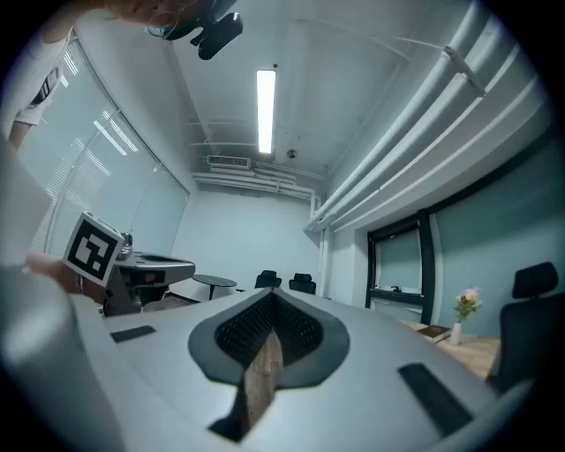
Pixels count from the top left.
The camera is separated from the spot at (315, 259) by 2.7 m.
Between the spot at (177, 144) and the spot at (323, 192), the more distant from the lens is the spot at (323, 192).
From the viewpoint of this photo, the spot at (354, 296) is 1.5 m away.
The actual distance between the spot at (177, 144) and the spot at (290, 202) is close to 2.6 m.
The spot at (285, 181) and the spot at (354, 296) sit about 2.4 m from each other.
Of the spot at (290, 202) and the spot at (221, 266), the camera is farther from the spot at (290, 202).
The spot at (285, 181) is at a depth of 2.7 m.
